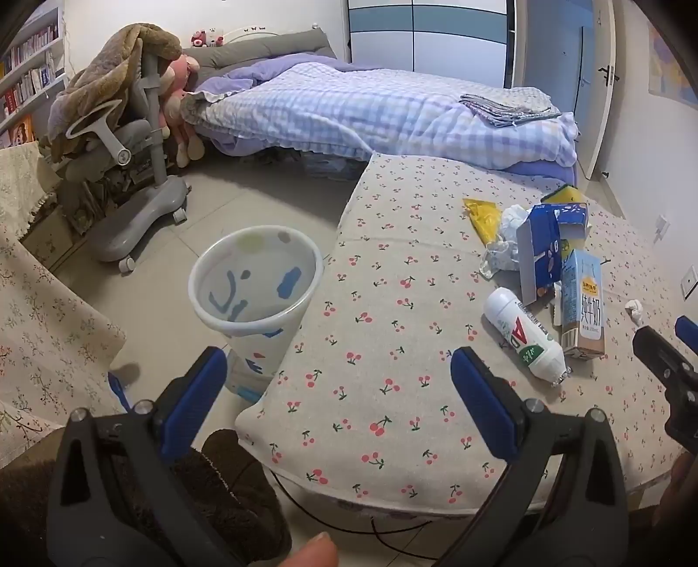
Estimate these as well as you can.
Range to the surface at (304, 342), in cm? 25.4 cm
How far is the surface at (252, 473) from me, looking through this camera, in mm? 349 mm
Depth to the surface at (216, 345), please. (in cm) 59.8 cm
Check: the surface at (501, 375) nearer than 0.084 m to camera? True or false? false
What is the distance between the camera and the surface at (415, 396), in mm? 201 mm
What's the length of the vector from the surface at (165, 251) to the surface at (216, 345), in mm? 513 mm
